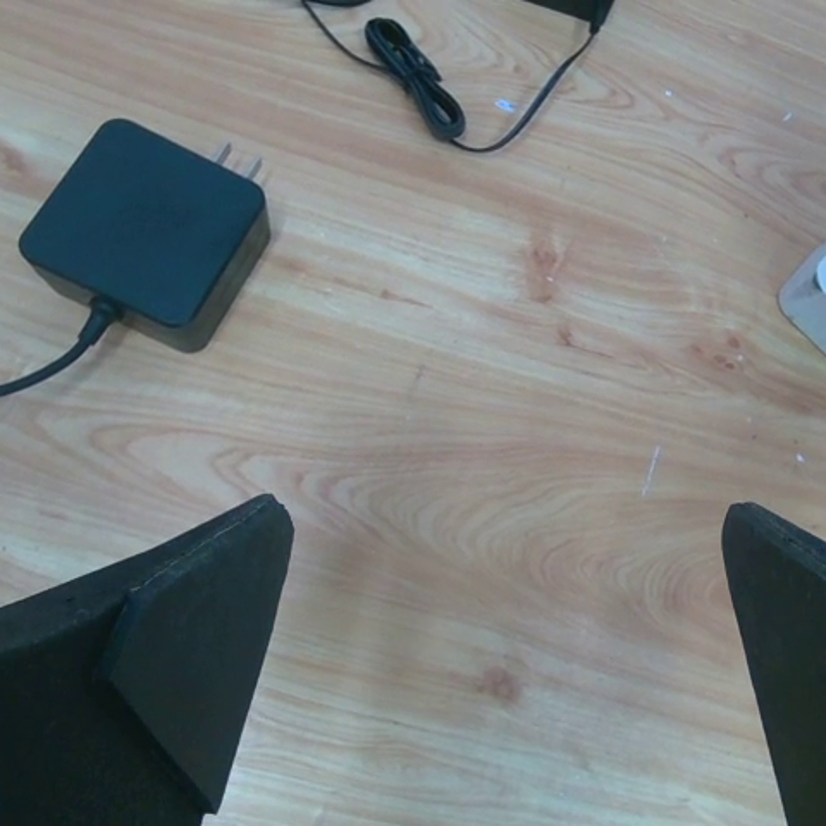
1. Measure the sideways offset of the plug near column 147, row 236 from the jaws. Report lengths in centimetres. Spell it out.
Thirteen centimetres to the left.
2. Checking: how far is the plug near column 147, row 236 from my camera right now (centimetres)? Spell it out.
Twenty-five centimetres.
